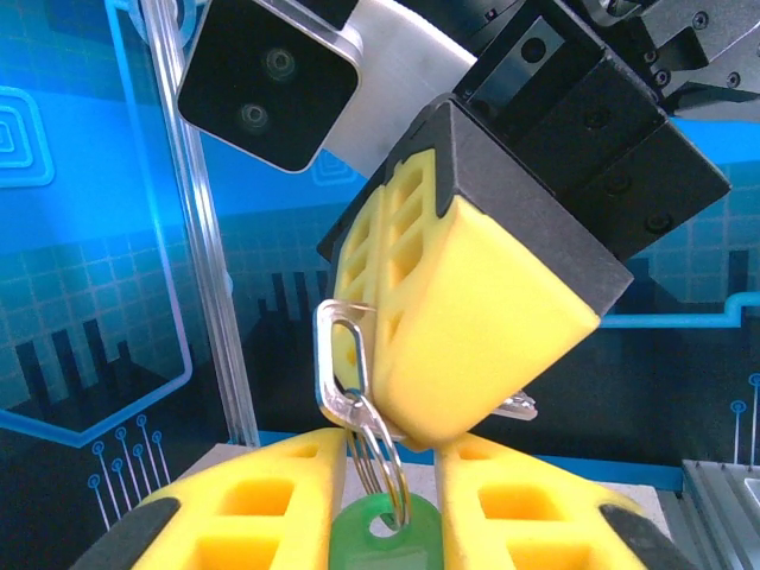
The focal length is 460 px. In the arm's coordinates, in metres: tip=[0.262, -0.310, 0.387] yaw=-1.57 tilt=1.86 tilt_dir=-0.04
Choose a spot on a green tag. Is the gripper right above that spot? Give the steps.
Green tag: at (416, 546)
Where the gripper would land: (386, 454)
Offset right in the picture: about 0.004 m
Offset up in the picture: about -0.022 m
Picture right, in the arm's axes = (cos(yaw), sin(yaw)) = (cos(-1.57), sin(-1.57)) = (0.001, -1.000)
Picture up, in the arm's axes = (-sin(yaw), cos(yaw)) = (1.000, 0.001)
Move = offset right * picture right + offset up * picture up = 0.004 * (0.001, -1.000) + (-0.022) * (1.000, 0.001) = (-0.022, -0.004) m
Goal = tip + move = (0.262, -0.310) + (-0.022, -0.004) = (0.240, -0.314) m
Length of the move = sqrt((-0.022)^2 + (-0.004)^2) = 0.022 m
Lined up (within 0.02 m)? 0.022 >= 0.02, so no
